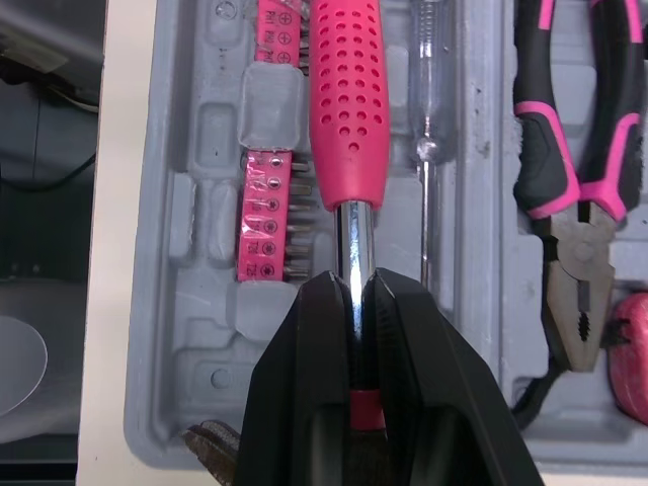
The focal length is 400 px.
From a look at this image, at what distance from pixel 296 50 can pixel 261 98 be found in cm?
2.4

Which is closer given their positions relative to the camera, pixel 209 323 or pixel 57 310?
pixel 209 323

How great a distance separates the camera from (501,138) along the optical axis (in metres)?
0.147

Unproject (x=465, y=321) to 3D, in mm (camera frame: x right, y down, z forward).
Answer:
(49, 27, 141)

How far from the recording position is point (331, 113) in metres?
0.114

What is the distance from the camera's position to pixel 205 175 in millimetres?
148

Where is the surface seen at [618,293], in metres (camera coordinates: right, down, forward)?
(0.116, 0.019, 0.156)

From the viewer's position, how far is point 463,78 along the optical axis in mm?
146

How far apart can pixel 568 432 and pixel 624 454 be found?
2.1 cm

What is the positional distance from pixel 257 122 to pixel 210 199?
0.108 ft

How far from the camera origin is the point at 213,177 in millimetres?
147

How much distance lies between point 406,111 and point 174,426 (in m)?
0.142

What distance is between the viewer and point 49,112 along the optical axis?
892mm

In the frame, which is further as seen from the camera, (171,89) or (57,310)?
(57,310)

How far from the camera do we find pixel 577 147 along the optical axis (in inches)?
6.07

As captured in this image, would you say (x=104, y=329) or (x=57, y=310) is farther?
(x=57, y=310)

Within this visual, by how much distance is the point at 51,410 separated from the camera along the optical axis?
0.228 m

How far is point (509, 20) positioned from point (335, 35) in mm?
79

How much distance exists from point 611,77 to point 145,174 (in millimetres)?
180

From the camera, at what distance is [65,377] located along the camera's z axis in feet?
0.758

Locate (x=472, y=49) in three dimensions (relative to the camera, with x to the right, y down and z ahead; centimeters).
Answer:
(5.4, -7.3, 14.7)
